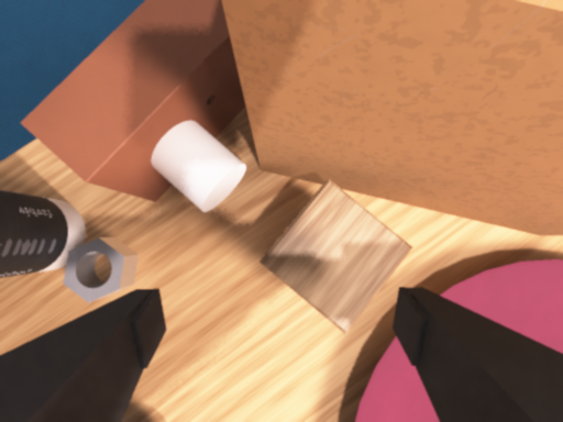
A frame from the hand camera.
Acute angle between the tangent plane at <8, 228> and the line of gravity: 0°
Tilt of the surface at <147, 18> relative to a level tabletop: 0°
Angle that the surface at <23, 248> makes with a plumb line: 0°
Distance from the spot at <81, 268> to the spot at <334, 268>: 14.7 cm
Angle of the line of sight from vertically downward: 5°
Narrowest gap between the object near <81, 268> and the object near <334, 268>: 8.0 cm
